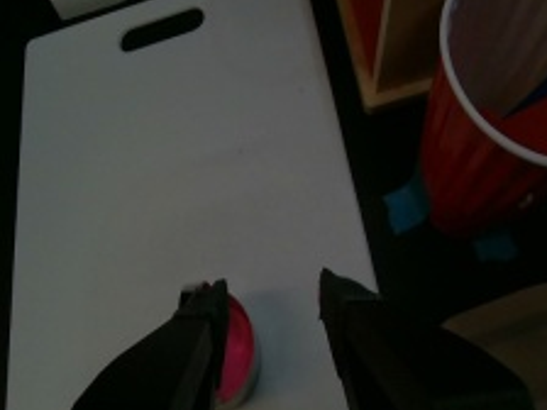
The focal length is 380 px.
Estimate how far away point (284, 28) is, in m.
0.328
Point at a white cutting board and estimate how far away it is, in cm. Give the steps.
Position in the image: (213, 150)
Edges: (16, 257), (370, 264)
Size in the image = √((370 - 16)² + (264 - 257)²) = 354 px
True size ≈ 27.2 cm
Distance from the camera = focal length × true size / size in the image = 380 × 27.2 / 354 = 29.2 cm
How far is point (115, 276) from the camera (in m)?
0.285
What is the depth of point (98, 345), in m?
0.271
